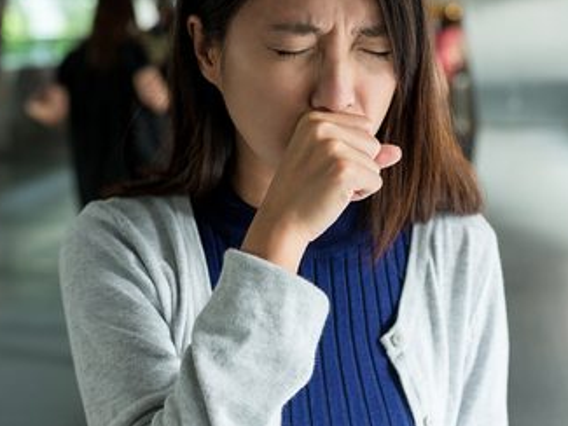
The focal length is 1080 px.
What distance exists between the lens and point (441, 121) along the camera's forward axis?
164 cm

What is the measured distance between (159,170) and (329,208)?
0.51 metres

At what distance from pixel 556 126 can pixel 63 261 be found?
20313mm

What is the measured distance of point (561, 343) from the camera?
5.73 metres

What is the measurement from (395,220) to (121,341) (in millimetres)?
453

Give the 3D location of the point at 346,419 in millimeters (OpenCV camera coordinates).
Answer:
(89, 292, 1530)

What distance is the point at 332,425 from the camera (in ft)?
4.98

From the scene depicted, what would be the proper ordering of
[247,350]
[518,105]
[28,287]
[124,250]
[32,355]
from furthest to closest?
[518,105] → [28,287] → [32,355] → [124,250] → [247,350]

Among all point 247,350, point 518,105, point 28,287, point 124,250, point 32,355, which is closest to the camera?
point 247,350

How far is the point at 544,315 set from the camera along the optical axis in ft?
20.9

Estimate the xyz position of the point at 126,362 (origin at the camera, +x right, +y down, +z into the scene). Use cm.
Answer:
(-20, 19, 141)

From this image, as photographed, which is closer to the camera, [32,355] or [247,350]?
[247,350]

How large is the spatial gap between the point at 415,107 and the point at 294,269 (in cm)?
41

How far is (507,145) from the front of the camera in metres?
17.4

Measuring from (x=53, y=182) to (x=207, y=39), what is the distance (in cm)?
1265

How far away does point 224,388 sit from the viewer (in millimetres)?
1257

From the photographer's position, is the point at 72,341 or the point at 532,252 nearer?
the point at 72,341

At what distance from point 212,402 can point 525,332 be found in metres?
4.83

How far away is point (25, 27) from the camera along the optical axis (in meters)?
22.0

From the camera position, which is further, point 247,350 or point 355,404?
point 355,404

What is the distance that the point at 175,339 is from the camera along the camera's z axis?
1513 millimetres

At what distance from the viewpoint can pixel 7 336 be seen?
679cm

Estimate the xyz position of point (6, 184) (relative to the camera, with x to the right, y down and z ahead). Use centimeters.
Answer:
(-343, -36, 1367)
